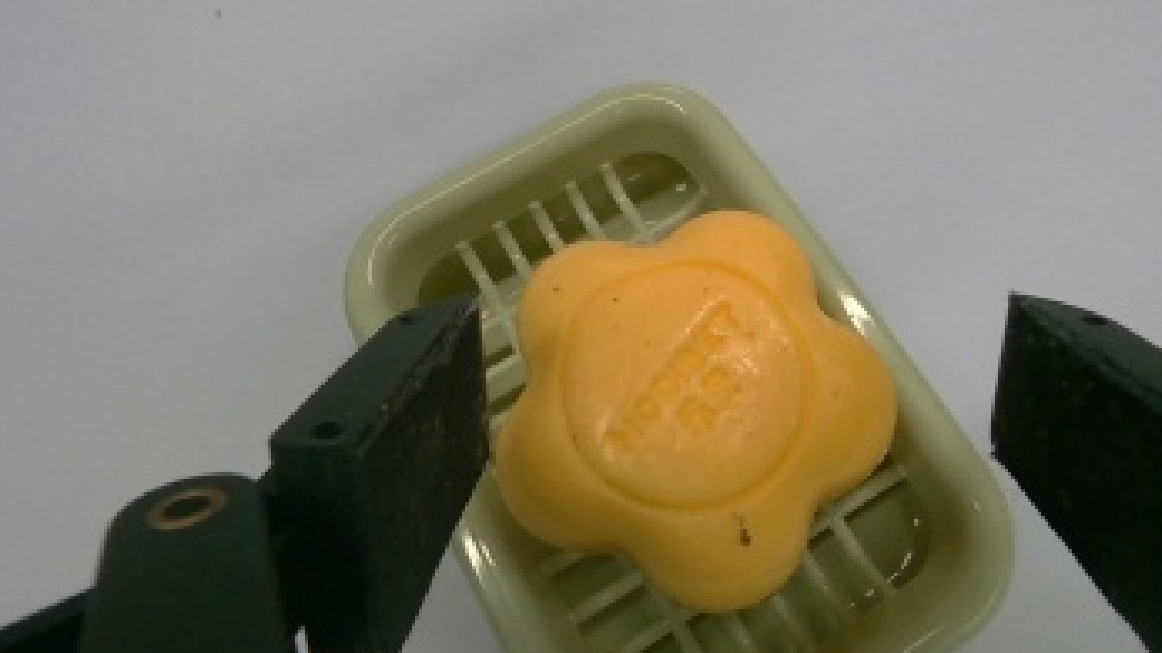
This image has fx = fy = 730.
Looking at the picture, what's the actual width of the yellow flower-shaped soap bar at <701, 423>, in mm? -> roughly 60 mm
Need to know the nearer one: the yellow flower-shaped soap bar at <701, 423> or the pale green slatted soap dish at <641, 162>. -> That's the yellow flower-shaped soap bar.
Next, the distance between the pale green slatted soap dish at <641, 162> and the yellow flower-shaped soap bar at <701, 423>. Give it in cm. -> Just about 7.3 cm.
